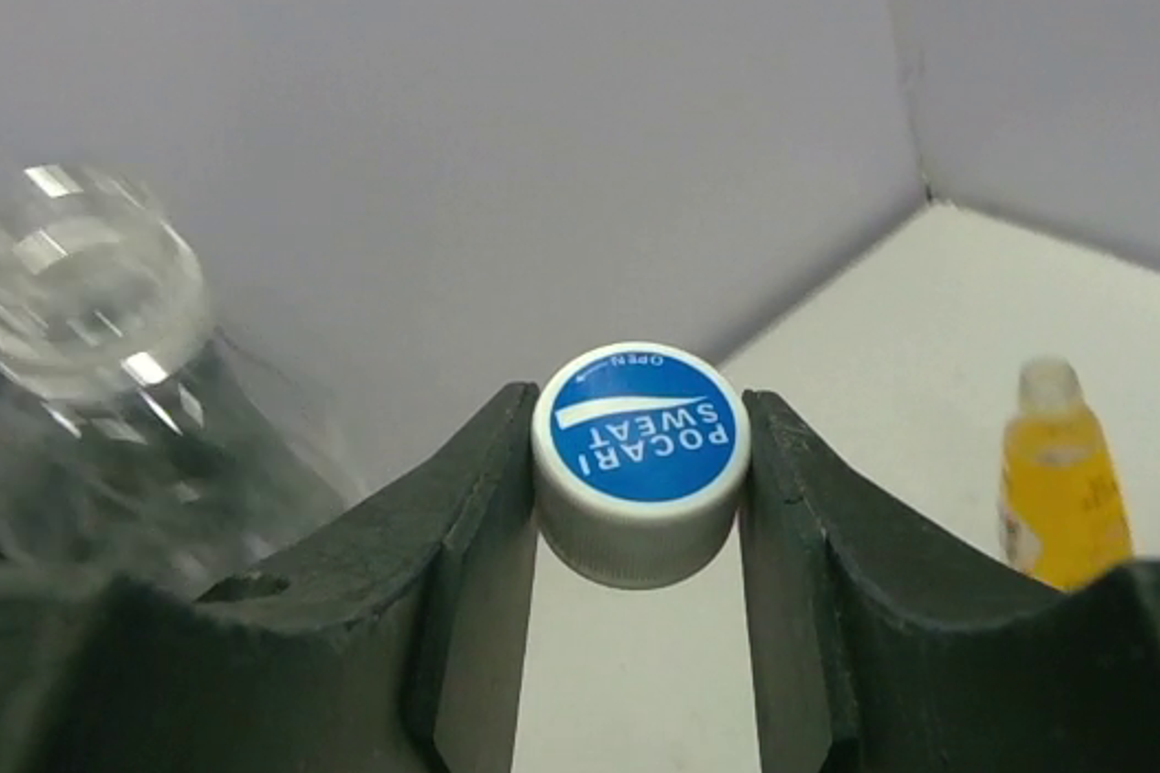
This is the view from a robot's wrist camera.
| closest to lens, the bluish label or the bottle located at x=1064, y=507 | The bluish label |
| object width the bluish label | 2.4 cm |
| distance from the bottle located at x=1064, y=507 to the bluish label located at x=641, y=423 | 44.2 cm |
